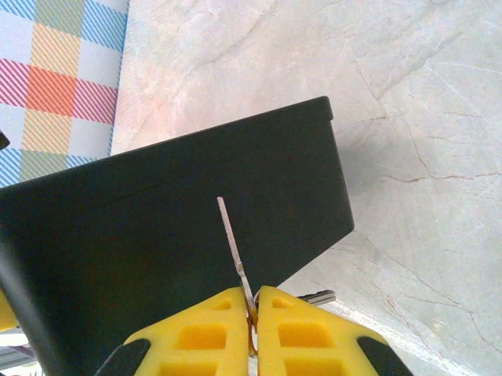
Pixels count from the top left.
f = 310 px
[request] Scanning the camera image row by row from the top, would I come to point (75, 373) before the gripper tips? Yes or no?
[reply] No
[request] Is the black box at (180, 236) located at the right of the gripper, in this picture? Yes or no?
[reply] No
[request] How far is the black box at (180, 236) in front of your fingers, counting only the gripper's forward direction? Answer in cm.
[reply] About 3.6 cm
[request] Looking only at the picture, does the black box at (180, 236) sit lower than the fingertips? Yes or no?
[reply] No
